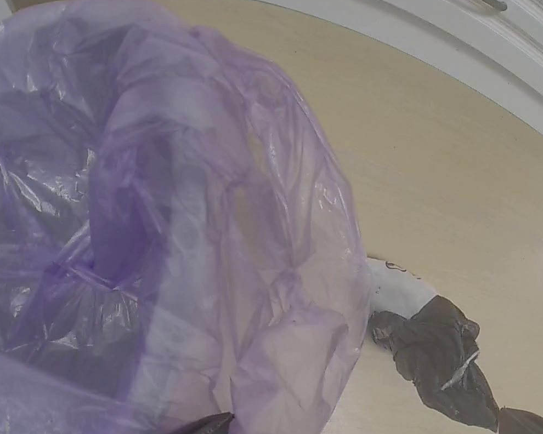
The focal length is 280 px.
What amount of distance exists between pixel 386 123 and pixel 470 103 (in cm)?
20.1

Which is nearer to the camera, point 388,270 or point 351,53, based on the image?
point 388,270

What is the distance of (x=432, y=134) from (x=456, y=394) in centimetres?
38.5

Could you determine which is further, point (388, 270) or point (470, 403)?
point (388, 270)

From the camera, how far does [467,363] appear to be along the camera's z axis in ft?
0.462

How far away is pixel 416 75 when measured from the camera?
437 mm

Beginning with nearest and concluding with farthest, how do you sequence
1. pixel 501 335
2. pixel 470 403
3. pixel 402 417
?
pixel 470 403
pixel 402 417
pixel 501 335

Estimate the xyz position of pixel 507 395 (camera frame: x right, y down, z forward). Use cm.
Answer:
(33.0, 25.5, 26.1)

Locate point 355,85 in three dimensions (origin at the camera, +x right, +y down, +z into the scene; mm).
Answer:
(118, -207, 417)

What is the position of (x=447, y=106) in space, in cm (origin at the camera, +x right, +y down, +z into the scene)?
(28.5, -20.5, 42.0)

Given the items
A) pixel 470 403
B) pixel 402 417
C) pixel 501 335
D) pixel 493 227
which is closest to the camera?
pixel 470 403

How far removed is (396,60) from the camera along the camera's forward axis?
17.53 inches

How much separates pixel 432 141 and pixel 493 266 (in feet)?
0.711

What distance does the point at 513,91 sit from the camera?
0.391m

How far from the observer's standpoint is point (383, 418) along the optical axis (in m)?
0.260

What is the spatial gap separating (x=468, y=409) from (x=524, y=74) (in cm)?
53.2

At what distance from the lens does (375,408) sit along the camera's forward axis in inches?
10.43

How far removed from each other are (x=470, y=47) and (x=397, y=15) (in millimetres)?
132

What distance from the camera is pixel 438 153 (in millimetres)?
386

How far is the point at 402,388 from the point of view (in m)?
0.273

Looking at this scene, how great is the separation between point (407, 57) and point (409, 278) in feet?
1.352

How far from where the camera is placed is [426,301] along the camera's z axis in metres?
0.234
